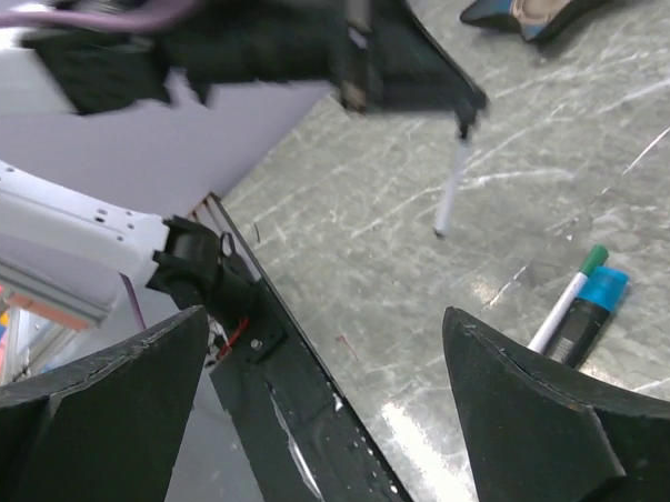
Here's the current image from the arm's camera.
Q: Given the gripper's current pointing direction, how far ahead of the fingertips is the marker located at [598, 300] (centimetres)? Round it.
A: 11
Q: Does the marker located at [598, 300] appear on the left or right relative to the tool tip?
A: right
